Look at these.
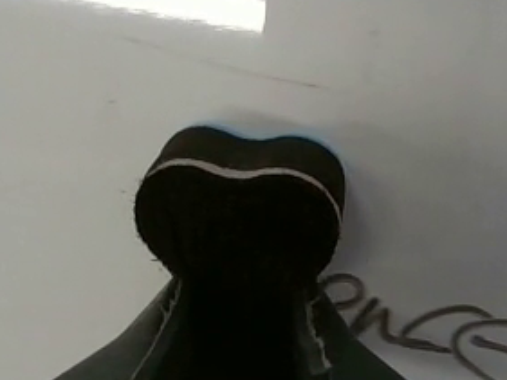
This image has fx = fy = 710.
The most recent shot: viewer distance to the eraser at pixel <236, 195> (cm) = 13.1
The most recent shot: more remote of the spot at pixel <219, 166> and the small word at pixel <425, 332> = small word at pixel <425, 332>
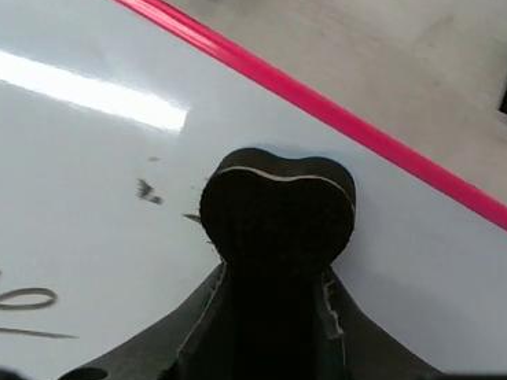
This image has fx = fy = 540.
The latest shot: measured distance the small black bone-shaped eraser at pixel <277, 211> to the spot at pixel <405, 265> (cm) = 8.8
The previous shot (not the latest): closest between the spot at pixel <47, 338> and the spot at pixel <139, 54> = spot at pixel <139, 54>
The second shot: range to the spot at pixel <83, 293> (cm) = 17.1
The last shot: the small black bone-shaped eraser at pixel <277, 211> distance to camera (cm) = 13.1
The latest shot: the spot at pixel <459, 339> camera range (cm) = 18.8
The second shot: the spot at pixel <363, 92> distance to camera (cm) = 20.8
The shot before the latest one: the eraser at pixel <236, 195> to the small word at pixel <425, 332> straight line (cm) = 6.2
